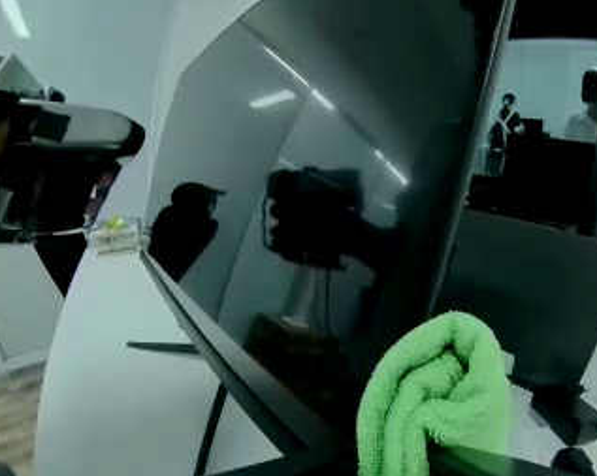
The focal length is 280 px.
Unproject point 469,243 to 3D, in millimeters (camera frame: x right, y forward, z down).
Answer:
(247, 371, -1)

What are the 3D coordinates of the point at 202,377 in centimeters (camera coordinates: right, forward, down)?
(-14.3, 38.0, 18.4)

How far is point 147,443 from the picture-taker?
0.859ft

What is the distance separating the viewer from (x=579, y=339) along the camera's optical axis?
22.9 centimetres

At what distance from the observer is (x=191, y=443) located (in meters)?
0.263

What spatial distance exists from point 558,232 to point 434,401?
34.5 cm

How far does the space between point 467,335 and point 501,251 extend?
33.8cm

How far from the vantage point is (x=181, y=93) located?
49.4 centimetres

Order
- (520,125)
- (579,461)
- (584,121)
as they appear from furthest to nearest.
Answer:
(520,125) > (584,121) > (579,461)

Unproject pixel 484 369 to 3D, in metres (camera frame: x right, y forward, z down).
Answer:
(0.056, 0.069, 0.040)

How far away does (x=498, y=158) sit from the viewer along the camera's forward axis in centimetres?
71.4

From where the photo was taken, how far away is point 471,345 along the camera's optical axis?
2.97 inches

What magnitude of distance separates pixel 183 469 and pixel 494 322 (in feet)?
1.430

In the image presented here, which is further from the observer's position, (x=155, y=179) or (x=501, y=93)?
(x=501, y=93)

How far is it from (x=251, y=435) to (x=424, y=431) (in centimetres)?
27.0

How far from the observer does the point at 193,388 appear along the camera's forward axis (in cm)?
35.5

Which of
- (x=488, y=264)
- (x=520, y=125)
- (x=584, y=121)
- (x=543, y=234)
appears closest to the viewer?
(x=543, y=234)

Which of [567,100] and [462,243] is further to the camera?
[567,100]

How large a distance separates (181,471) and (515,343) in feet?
1.467

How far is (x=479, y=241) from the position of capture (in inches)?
14.15

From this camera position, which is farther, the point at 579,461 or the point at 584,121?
the point at 584,121

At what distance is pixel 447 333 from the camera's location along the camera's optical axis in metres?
0.080
